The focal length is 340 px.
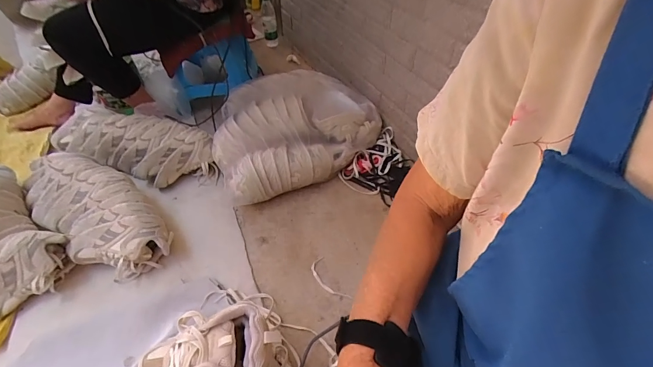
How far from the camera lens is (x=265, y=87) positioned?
1202 millimetres

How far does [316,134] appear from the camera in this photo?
1049 mm

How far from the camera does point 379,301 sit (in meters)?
0.283

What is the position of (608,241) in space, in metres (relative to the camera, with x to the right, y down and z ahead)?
(0.147, 0.030, 0.176)

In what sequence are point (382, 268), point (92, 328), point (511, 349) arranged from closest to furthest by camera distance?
1. point (511, 349)
2. point (382, 268)
3. point (92, 328)

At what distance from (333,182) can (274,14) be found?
108.5 centimetres

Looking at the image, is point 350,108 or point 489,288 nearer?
point 489,288

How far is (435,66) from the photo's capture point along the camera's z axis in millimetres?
833

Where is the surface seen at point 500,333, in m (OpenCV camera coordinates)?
(0.121, 0.105, 0.235)

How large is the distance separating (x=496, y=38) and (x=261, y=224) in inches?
32.20

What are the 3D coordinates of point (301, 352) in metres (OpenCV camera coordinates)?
(-0.052, 0.351, 0.700)

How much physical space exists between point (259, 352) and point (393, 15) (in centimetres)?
87.7

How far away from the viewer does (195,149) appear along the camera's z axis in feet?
3.331

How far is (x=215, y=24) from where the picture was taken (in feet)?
3.454

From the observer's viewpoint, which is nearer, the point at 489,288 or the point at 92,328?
the point at 489,288

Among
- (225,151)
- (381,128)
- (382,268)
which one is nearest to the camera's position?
(382,268)

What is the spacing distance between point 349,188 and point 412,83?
34.7 centimetres

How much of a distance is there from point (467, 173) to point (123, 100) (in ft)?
4.006

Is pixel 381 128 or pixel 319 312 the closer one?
pixel 319 312

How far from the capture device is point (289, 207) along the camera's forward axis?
38.84 inches

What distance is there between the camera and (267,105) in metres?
1.050

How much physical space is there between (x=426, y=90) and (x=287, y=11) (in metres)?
1.112

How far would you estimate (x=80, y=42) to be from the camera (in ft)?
3.133
